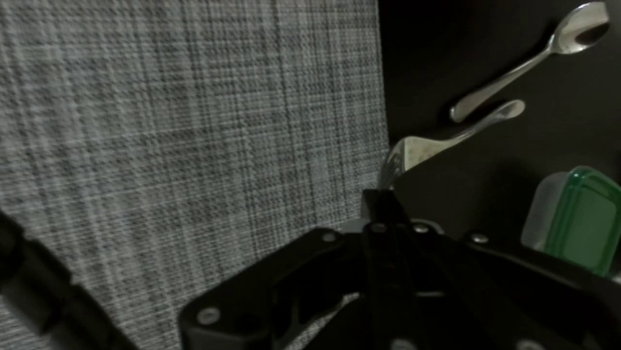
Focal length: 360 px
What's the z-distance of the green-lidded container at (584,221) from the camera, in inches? 11.0
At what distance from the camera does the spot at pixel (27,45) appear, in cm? 14.2
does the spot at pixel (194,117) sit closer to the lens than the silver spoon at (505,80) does yes
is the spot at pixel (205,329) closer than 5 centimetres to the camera no
